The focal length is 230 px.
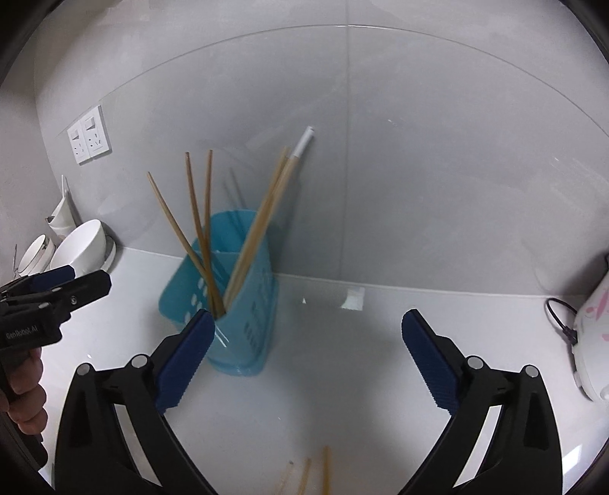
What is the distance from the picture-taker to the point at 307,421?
0.208 m

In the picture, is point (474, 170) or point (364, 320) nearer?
point (474, 170)

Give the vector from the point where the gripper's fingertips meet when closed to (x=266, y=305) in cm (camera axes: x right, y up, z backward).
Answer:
(-5.5, -3.3, -14.8)

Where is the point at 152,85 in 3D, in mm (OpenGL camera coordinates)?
(-199, 206, -190)

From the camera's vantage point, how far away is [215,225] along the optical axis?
0.913 ft

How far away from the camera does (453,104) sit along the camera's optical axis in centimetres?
16.1

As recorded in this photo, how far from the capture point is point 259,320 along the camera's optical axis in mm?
250

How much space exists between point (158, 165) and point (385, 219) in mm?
321

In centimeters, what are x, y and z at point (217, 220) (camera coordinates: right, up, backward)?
(-11.6, 3.5, -27.9)

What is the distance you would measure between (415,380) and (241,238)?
0.287 m

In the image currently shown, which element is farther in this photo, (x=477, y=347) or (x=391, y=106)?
(x=477, y=347)

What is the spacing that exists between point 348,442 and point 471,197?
307 mm

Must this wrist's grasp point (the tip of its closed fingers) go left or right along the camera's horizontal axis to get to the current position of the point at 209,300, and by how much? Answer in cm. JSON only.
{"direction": "left", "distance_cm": 10.9}

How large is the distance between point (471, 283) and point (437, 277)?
0.067 meters

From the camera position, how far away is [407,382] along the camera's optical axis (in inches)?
9.17

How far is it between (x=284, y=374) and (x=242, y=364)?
0.174 feet

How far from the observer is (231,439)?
0.186 metres

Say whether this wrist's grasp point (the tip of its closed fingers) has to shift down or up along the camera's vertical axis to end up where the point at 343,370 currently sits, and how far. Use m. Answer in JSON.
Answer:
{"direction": "down", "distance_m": 0.112}

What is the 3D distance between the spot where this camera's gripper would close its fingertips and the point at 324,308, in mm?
202

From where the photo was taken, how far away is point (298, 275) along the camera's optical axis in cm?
36.6

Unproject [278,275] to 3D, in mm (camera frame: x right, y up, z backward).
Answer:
(-50, -43, -372)

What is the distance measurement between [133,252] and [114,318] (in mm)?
183

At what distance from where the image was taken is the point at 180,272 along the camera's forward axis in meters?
0.217

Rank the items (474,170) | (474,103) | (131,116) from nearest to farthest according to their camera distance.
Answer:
(474,103) < (474,170) < (131,116)

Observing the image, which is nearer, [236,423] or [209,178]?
[236,423]

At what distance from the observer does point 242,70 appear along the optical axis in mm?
179

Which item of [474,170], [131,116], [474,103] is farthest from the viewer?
[131,116]
